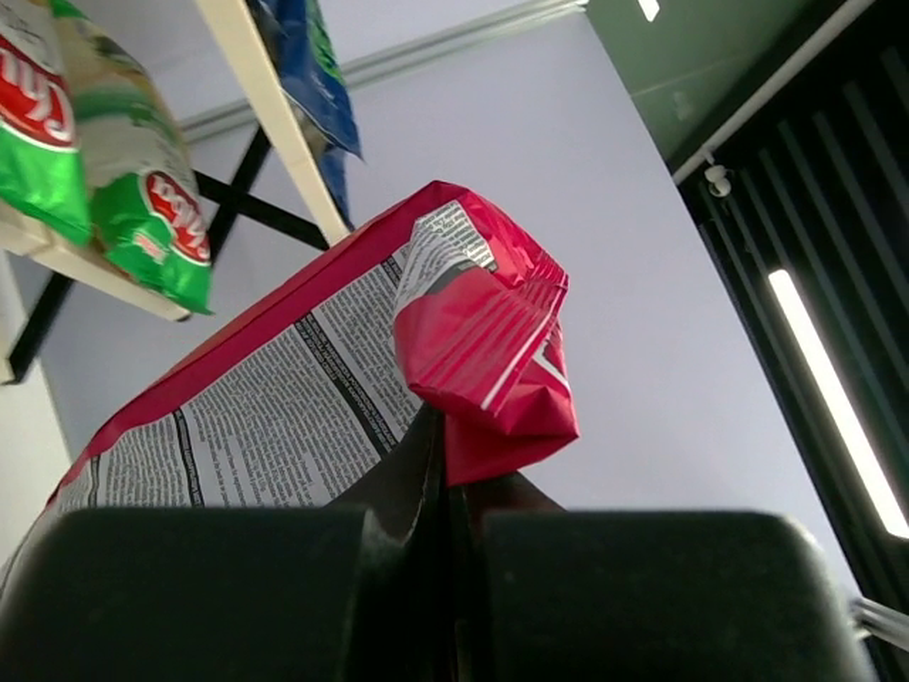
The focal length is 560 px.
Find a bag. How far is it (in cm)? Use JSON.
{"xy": [147, 213], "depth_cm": 45.8}
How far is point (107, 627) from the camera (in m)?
0.030
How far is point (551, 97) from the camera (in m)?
0.877
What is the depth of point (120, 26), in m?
0.642
